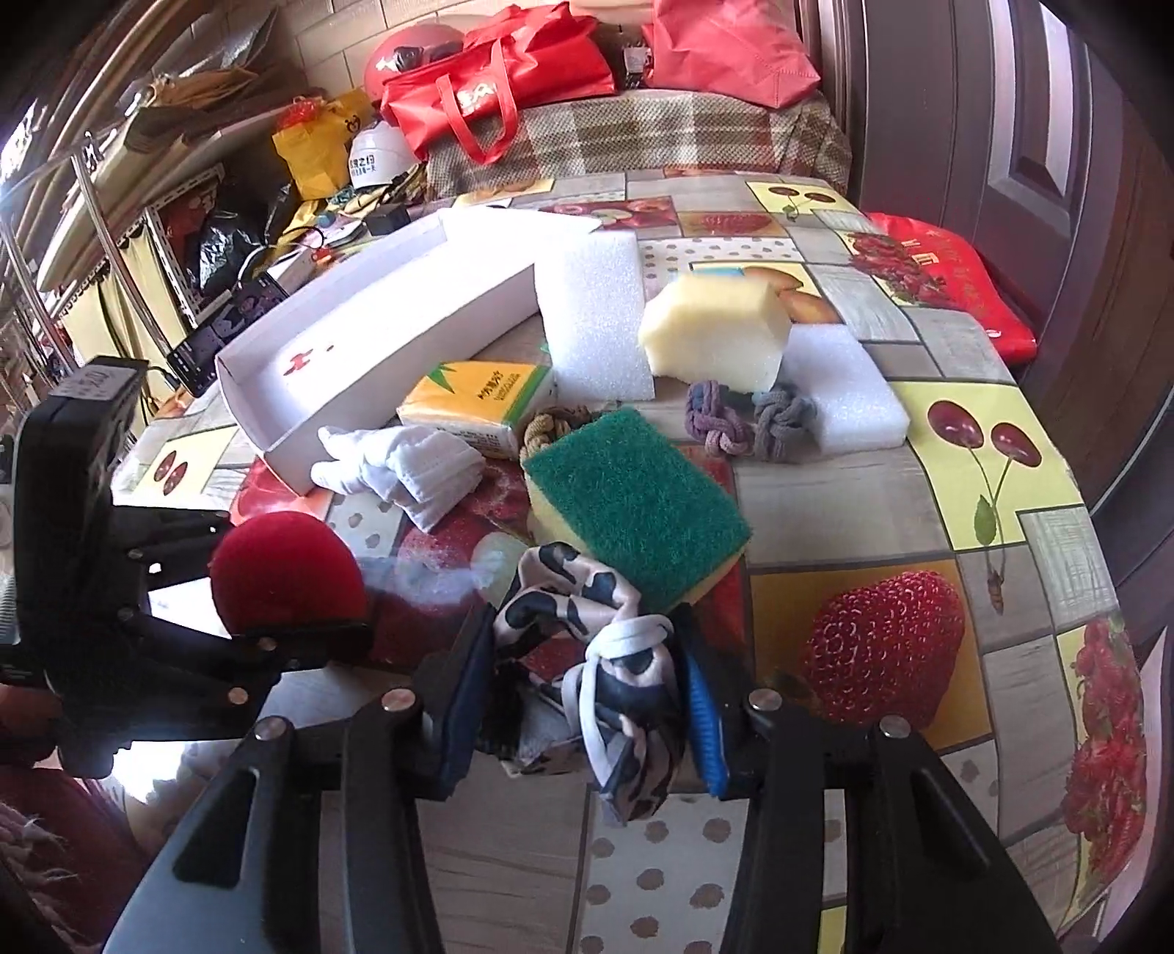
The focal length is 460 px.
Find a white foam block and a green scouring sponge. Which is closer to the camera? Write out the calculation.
White foam block: at (588, 282), depth: about 19.7 cm
Green scouring sponge: at (613, 492), depth: about 12.4 cm
Comparison: 12.4 < 19.7
Closer to the camera: green scouring sponge
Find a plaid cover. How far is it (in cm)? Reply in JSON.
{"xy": [637, 127], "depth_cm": 54.6}
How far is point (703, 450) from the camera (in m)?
0.214
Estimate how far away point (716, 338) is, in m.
0.182
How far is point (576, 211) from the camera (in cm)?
45.1
